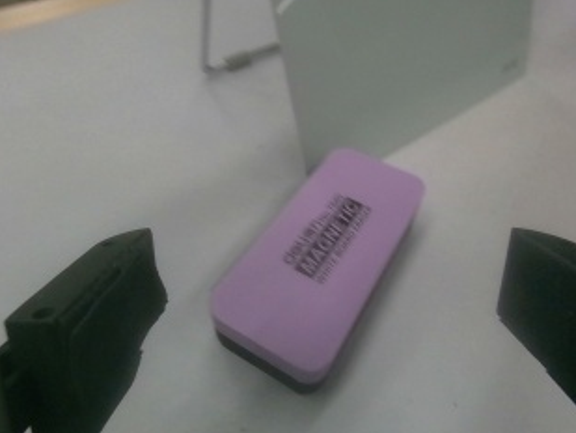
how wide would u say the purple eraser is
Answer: 48 millimeters, roughly.
